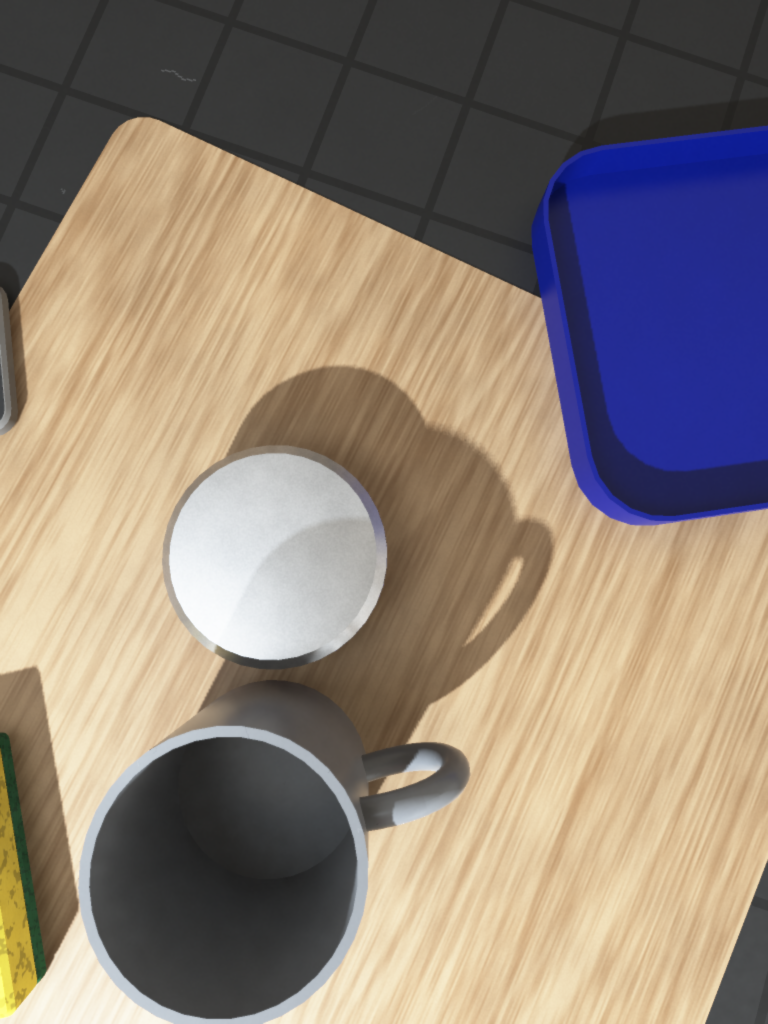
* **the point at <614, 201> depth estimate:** 287 mm
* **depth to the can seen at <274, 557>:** 233 mm
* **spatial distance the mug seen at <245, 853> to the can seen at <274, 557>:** 122 mm
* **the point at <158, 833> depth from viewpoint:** 226 mm
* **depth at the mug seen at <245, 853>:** 250 mm
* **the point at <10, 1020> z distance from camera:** 245 mm
